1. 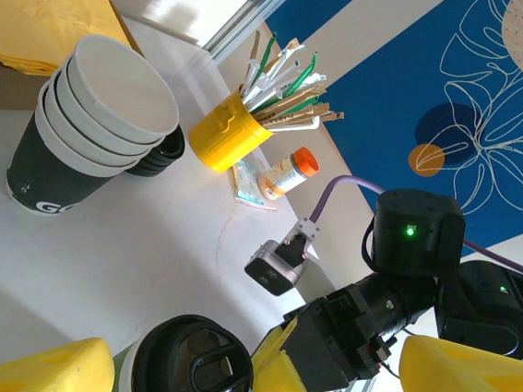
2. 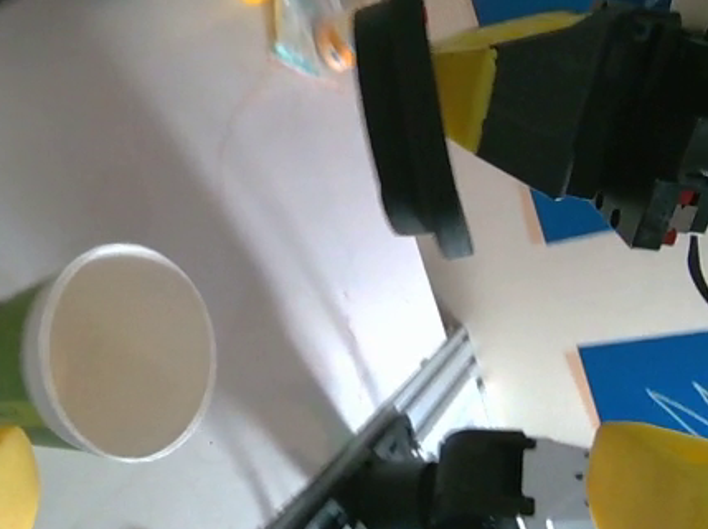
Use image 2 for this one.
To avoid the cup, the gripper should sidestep right.
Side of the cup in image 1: left.
